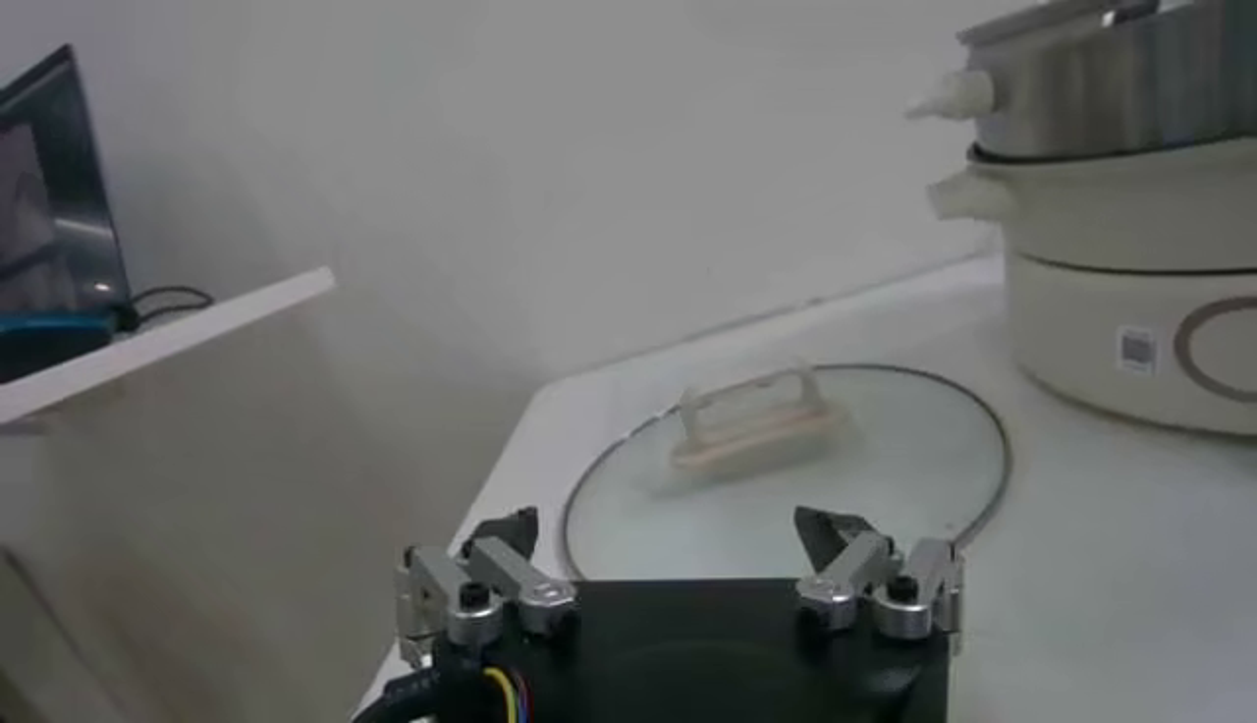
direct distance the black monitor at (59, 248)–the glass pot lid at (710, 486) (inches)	27.1
